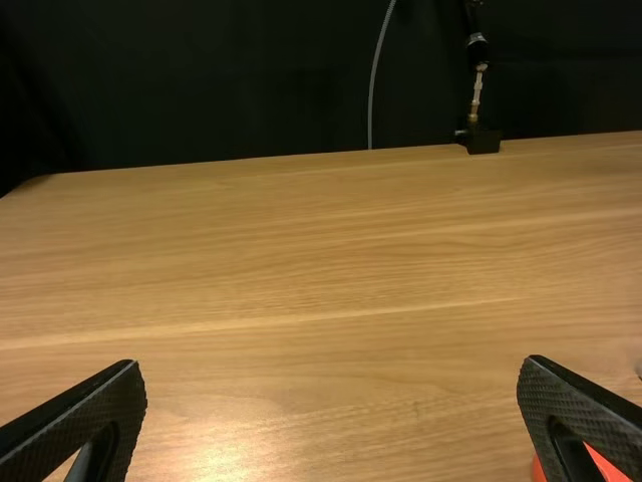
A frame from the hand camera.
point x=287, y=206 range from camera	0.462 meters
viewer distance to point x=596, y=69	0.661 meters
closer one (point x=480, y=362, point x=529, y=248)	point x=480, y=362
point x=435, y=202 vs point x=393, y=105 nearer camera	point x=435, y=202
point x=318, y=432 camera range	0.231 meters
